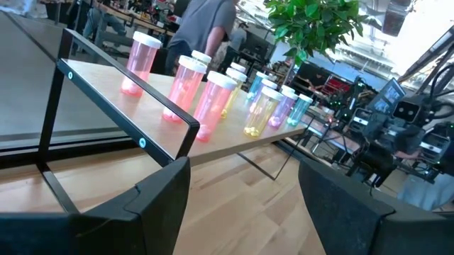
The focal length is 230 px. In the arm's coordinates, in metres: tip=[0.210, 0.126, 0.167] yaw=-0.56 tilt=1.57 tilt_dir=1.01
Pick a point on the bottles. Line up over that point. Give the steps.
Bottles: pixel (186, 85)
Going straight down, the gripper lands: below the image
Offset right in the image ≈ -0.054 m
Offset up in the image ≈ 0.115 m
Image right, in the arm's axes = (cos(yaw), sin(yaw)) = (cos(-0.56), sin(-0.56)) = (0.847, -0.531)
Image up, in the arm's axes = (-sin(yaw), cos(yaw)) = (0.531, 0.847)
Move = offset right * image right + offset up * image up = -0.054 * (0.847, -0.531) + 0.115 * (0.531, 0.847) = (0.015, 0.126) m
Goal = tip + move = (0.210, 0.126) + (0.015, 0.126) = (0.225, 0.252) m
Length of the move = sqrt(0.015^2 + 0.126^2) = 0.127 m
Lined up already (within 0.02 m)? 0.127 >= 0.02, so no
